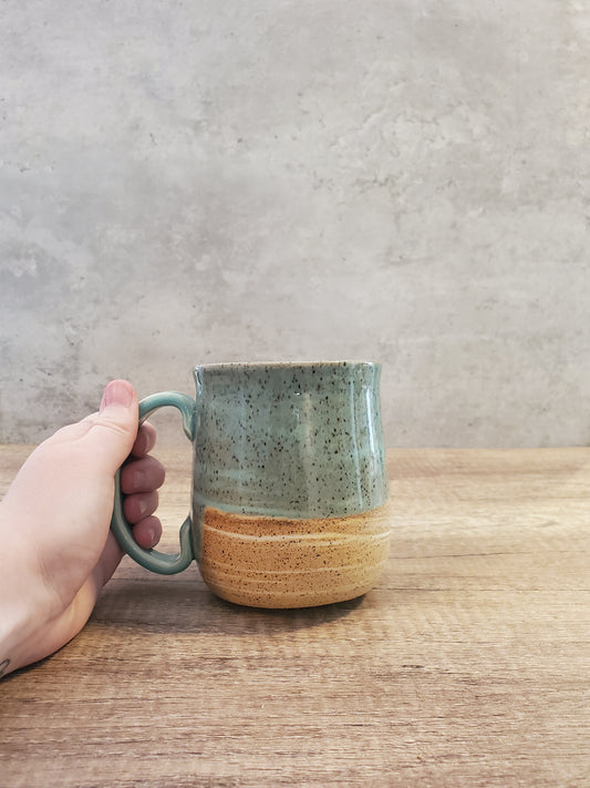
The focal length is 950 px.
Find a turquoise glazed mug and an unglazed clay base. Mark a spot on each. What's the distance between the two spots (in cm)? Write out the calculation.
Turquoise glazed mug: at (279, 483), depth ≈ 42.0 cm
Unglazed clay base: at (292, 556), depth ≈ 41.8 cm
Gap across the image ≈ 3.3 cm
Depth gap = 42.0 − 41.8 = 0.2 cm
Total distance = √(gap across the image² + depth gap²) = √(3.3² + 0.2²) = 3.3 cm
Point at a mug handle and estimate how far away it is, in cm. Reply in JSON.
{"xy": [117, 509], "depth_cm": 43.9}
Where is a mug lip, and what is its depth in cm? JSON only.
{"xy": [287, 364], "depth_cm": 41.8}
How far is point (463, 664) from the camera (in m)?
0.393
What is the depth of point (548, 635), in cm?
42.1
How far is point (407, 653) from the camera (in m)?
0.402
